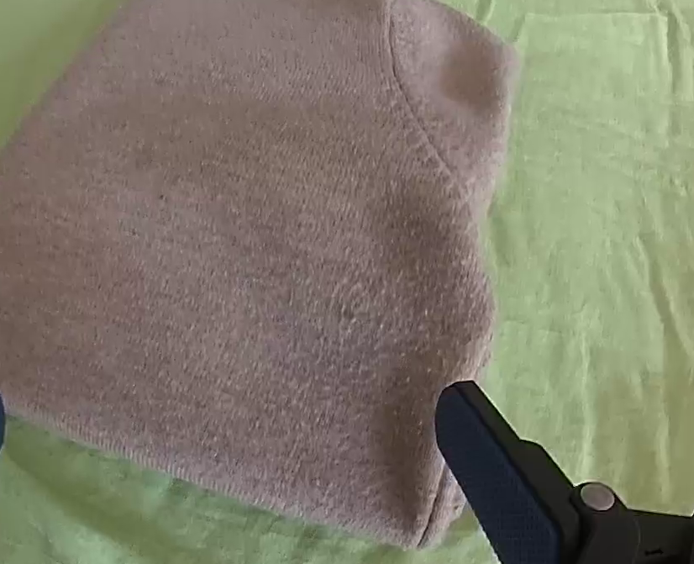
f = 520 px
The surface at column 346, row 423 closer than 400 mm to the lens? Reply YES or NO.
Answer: YES
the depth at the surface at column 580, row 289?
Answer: That's 24.1 cm.
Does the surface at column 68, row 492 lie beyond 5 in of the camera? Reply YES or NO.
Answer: YES
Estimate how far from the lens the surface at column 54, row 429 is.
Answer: 16.4 cm, roughly.
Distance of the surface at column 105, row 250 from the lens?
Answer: Roughly 18.2 cm.
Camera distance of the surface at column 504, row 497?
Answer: Its depth is about 8.7 cm.
